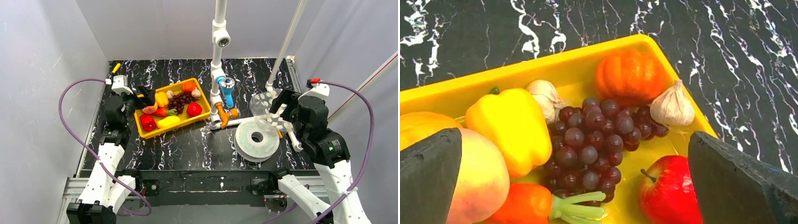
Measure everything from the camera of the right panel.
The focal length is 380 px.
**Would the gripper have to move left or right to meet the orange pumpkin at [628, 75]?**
right

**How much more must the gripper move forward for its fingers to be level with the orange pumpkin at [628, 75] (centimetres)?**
20.8

